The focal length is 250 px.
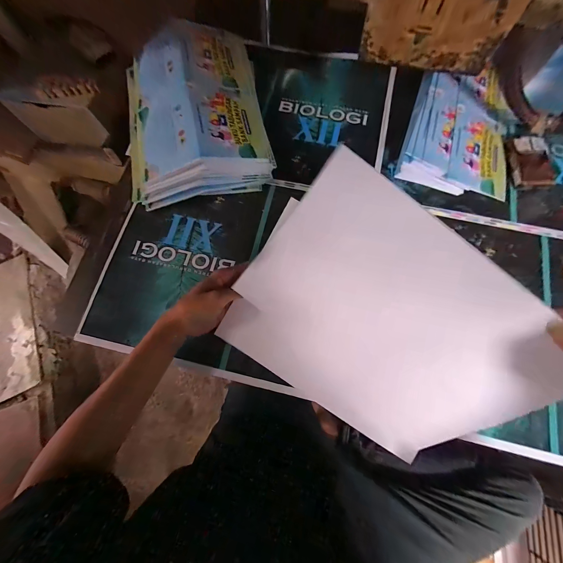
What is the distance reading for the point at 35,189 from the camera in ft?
3.17

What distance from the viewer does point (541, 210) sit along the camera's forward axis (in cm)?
40.6

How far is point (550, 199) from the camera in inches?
15.92

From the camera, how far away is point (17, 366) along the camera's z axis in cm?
96.6

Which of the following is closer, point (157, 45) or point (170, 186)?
point (170, 186)

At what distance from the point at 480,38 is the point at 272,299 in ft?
1.07

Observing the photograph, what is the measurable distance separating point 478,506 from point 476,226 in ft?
1.48

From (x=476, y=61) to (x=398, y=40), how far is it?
0.08m

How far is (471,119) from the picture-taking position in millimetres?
427

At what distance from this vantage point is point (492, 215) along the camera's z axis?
40.5 cm

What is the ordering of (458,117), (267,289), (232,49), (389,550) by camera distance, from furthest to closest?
(232,49), (458,117), (389,550), (267,289)

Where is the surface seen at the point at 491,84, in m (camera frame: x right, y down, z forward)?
(0.380, -0.355, 0.448)

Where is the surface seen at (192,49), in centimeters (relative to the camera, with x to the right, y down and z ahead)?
(-15.6, -40.7, 43.7)

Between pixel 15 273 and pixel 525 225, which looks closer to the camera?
pixel 525 225

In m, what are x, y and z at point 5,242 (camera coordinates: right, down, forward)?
(-1.181, -0.166, 1.061)

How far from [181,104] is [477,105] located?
0.51 m

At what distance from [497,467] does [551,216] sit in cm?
43.4

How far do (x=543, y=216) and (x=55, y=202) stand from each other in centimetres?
151.6

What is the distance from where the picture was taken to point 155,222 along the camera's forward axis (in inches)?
15.94

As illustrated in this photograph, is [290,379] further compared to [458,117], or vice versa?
[458,117]

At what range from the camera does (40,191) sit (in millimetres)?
983

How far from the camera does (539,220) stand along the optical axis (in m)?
0.41

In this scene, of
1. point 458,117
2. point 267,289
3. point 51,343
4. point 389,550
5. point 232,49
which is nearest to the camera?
point 267,289
